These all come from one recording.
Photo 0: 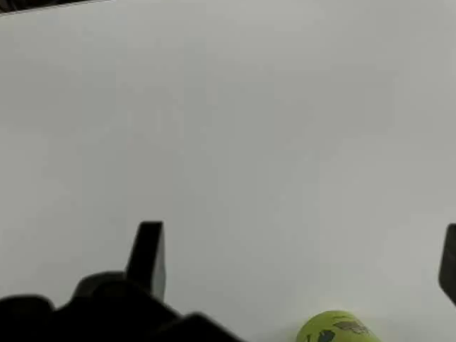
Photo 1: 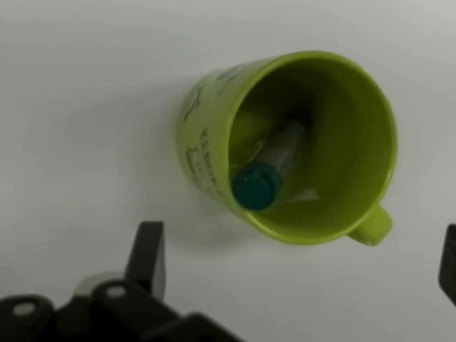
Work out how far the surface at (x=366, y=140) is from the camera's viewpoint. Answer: 236 mm
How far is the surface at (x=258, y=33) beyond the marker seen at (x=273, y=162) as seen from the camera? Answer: 95 mm
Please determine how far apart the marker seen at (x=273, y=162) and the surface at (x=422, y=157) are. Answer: 180 mm
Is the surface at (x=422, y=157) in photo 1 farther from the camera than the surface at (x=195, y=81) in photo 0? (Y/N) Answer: N
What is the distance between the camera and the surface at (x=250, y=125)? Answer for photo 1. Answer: 299 mm
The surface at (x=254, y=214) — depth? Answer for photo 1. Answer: 218 mm
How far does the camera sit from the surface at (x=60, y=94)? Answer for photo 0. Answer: 476 mm
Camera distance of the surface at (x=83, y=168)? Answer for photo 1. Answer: 283 mm
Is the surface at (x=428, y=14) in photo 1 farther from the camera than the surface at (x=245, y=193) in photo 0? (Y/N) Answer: N
